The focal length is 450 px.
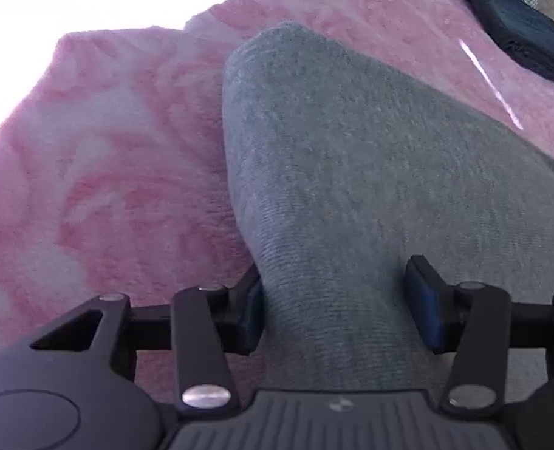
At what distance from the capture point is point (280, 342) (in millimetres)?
128

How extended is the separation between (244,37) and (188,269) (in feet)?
0.67

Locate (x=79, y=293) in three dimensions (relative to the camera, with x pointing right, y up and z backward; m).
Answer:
(-0.074, -0.027, -0.157)

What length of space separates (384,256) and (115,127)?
0.475 ft

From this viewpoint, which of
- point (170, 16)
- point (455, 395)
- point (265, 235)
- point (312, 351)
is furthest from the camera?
point (170, 16)

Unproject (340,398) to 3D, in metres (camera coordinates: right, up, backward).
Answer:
(0.009, -0.027, -0.065)

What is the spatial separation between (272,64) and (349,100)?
0.04 metres

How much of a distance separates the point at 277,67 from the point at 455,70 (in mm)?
339

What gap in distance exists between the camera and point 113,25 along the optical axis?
0.860 ft

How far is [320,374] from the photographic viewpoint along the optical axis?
12.0 centimetres

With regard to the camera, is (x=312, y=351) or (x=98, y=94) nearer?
(x=312, y=351)

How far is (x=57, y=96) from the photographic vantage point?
0.680 ft

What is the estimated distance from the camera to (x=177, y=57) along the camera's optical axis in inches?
10.66

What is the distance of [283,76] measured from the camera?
19.9 cm

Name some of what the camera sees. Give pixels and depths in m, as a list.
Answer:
- pink blanket (109, 147): 0.203 m
- grey pants (383, 167): 0.182 m

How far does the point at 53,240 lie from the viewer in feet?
0.54

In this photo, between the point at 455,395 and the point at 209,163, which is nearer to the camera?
the point at 455,395

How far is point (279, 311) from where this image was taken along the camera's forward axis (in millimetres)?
129
